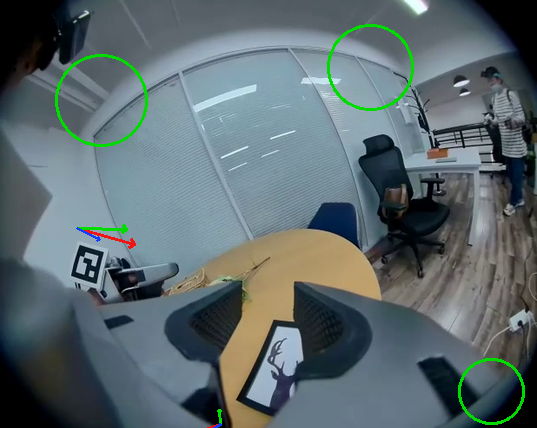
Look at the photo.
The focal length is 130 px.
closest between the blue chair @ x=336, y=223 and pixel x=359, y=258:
pixel x=359, y=258
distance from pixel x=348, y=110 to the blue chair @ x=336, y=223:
1.20 meters
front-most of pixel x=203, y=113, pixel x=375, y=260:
pixel x=203, y=113
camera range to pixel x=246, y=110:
0.84 meters
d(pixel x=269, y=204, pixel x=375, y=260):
1.20 meters
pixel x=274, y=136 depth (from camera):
0.91 meters
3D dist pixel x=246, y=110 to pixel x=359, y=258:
1.15 meters
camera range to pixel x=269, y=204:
0.97 meters
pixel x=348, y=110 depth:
0.98 meters
